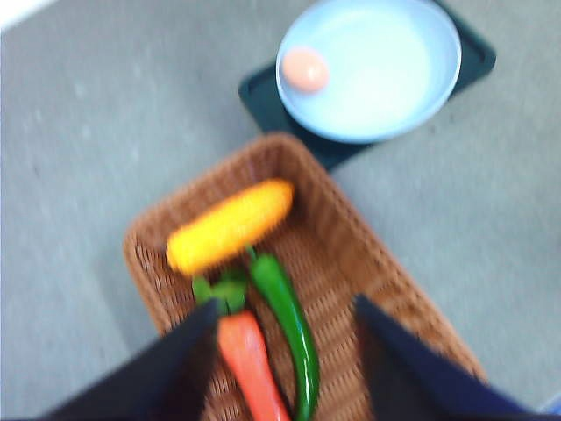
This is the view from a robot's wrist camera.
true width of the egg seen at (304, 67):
59mm
